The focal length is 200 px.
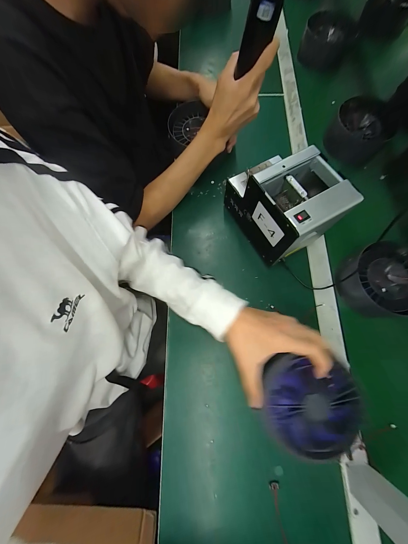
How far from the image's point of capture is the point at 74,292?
0.732ft

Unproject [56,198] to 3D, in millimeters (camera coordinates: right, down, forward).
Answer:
(-131, -66, 177)

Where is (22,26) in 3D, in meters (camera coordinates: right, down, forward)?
(-0.223, -0.302, 0.246)

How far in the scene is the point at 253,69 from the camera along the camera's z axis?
315mm

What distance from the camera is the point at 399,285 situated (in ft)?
1.26

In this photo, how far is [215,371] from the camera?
37.7 cm

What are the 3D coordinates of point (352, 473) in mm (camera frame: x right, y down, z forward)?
(230, 312, 309)

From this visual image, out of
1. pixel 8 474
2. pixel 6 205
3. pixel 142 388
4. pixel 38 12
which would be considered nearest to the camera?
pixel 6 205

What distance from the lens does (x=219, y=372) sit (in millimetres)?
375

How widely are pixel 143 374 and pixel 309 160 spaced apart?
618 millimetres

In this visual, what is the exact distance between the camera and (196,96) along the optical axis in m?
0.47

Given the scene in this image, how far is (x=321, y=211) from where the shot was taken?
29.8 centimetres

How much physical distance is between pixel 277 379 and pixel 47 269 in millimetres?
300

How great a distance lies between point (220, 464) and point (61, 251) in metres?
0.41

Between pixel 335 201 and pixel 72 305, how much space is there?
38.5 centimetres

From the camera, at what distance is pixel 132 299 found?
411 mm

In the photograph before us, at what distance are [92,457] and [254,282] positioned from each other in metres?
0.58

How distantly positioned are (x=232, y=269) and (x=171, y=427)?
308 millimetres

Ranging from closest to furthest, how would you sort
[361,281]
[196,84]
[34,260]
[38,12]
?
1. [34,260]
2. [38,12]
3. [361,281]
4. [196,84]

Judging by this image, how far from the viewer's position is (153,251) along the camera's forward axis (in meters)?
0.35

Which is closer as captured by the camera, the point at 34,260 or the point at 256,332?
the point at 34,260

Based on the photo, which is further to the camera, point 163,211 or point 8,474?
point 163,211
